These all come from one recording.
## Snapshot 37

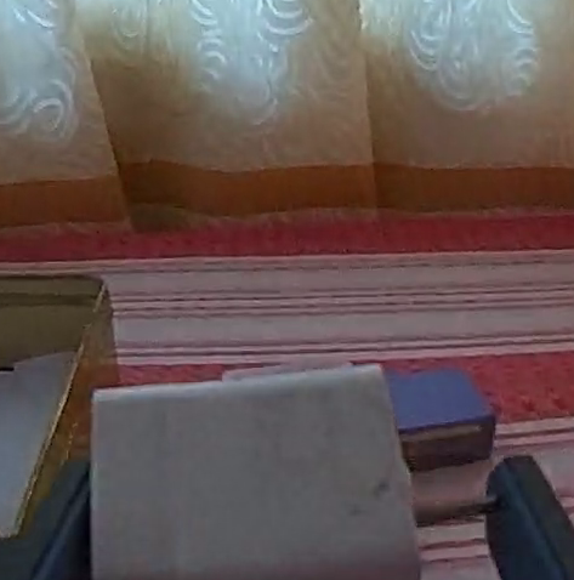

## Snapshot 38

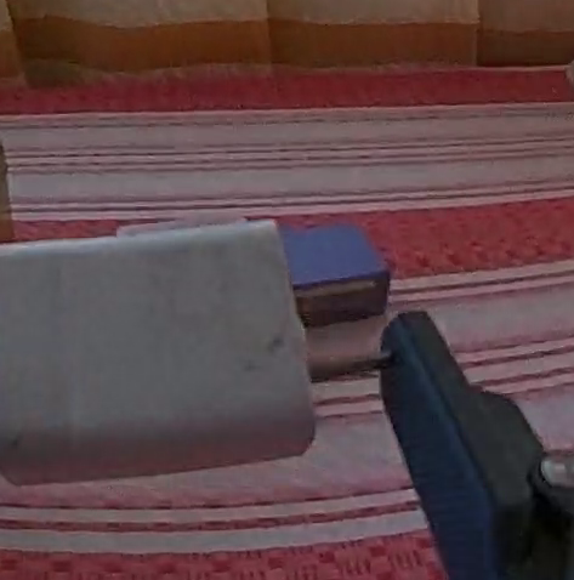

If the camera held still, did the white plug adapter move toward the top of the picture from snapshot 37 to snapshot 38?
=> yes
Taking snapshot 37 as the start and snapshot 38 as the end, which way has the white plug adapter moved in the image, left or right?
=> left
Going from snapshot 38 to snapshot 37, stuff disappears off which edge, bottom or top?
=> bottom
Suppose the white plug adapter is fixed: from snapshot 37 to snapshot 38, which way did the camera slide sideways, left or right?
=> right
